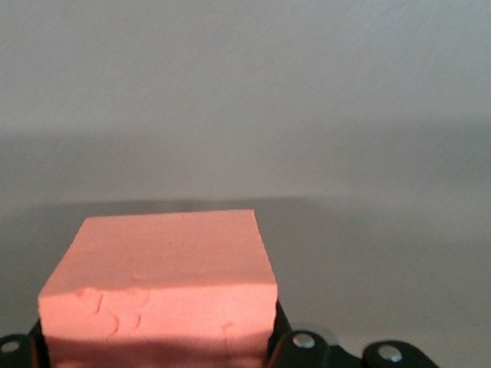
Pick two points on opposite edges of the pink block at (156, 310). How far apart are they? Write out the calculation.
Actual span ≈ 6.0 cm
Opposite edges: (39, 310), (275, 310)
Apparent span = 275 - 39 = 236 px
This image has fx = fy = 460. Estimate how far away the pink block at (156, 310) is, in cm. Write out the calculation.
Distance from the camera = focal length × actual span / apparent span = 460 × 6.0 / 236 = 11.7 cm
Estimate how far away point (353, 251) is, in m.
0.232
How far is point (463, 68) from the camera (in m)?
0.219
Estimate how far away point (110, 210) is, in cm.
23.5
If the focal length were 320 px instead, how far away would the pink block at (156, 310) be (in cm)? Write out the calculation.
Distance from the camera = focal length × actual span / apparent span = 320 × 6.0 / 236 = 8.1 cm
